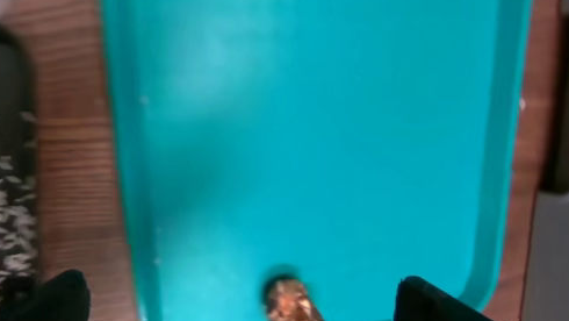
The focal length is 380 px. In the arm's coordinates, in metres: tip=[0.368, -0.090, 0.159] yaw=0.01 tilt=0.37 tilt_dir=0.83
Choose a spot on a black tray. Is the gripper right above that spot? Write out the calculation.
Black tray: at (0, 63)
Spot straight below the gripper: (178, 162)
Offset right in the image ~ -0.099 m
Offset up in the image ~ 0.062 m
Image right, in the arm's axes = (cos(yaw), sin(yaw)) = (cos(0.01), sin(0.01)) = (1.000, 0.010)
Image up, in the arm's axes = (-sin(yaw), cos(yaw)) = (-0.010, 1.000)
Move = offset right * image right + offset up * image up = -0.099 * (1.000, 0.010) + 0.062 * (-0.010, 1.000) = (-0.100, 0.061) m
New position = tip + move = (0.368, -0.090) + (-0.100, 0.061) = (0.268, -0.029) m
Length of the move = sqrt((-0.100)**2 + 0.061**2) = 0.117 m
Lined up (within 0.02 m)? 0.117 >= 0.02, so no
